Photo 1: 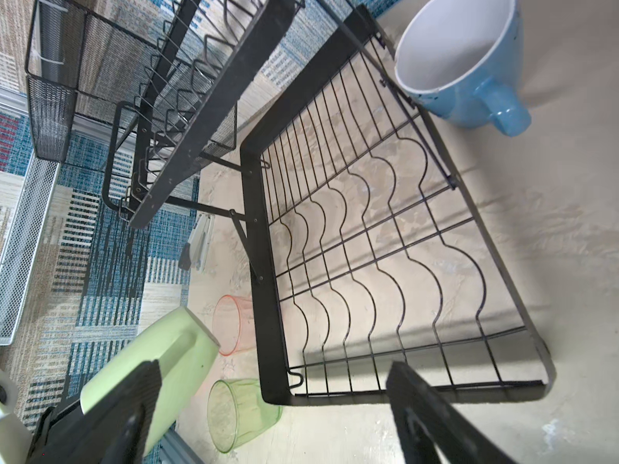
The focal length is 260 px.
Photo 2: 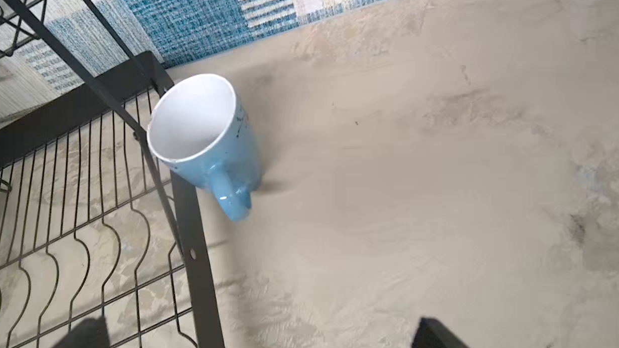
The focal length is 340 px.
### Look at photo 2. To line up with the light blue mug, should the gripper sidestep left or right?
left

